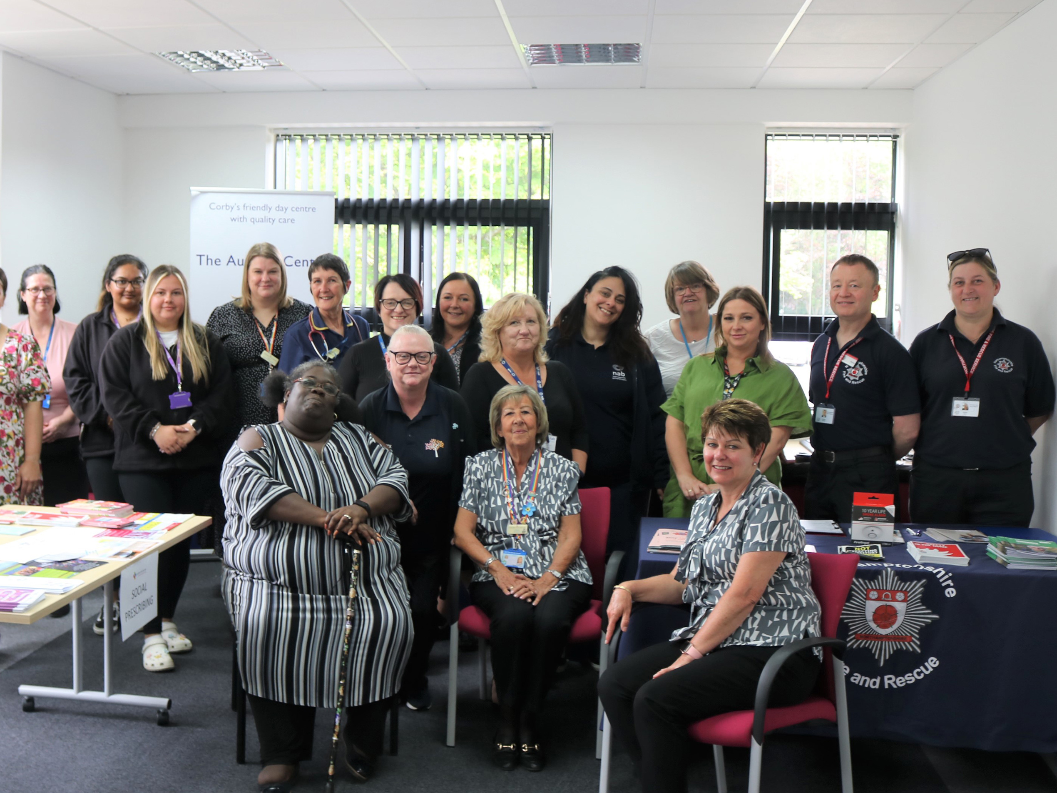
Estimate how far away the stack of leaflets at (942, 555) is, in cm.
299.4
